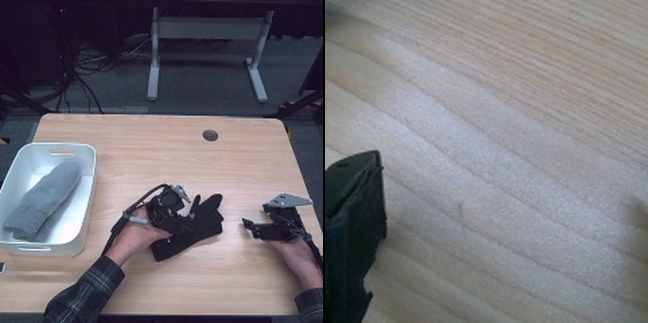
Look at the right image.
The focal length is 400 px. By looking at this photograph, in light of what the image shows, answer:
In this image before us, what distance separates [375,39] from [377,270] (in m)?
0.079

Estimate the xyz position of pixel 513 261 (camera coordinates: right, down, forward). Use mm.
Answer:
(7, 25, 102)

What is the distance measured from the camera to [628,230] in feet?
0.346

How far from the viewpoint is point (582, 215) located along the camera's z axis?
10.7cm

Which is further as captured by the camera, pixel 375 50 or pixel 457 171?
pixel 375 50

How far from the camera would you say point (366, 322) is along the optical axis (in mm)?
95

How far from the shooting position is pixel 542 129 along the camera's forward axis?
120 mm

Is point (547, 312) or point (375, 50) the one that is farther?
point (375, 50)

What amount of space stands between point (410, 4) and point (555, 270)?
0.347ft

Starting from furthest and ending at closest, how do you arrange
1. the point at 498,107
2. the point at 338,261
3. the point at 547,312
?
the point at 498,107 > the point at 547,312 > the point at 338,261

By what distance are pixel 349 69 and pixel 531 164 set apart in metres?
0.068

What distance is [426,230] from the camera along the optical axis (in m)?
0.105

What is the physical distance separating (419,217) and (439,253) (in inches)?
0.45

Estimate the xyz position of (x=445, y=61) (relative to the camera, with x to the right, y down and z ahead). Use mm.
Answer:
(-14, -33, 132)

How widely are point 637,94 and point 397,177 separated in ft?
0.258

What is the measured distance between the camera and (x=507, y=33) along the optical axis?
0.138m

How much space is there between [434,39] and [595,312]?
99 mm

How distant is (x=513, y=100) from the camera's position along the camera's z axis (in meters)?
0.125

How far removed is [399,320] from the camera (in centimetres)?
9.5

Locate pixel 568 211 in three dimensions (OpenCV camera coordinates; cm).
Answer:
(2.2, 1.3, 10.8)

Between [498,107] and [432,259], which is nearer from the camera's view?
[432,259]

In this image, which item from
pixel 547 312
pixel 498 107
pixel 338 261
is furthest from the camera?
pixel 498 107

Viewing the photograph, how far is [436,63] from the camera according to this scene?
132 mm
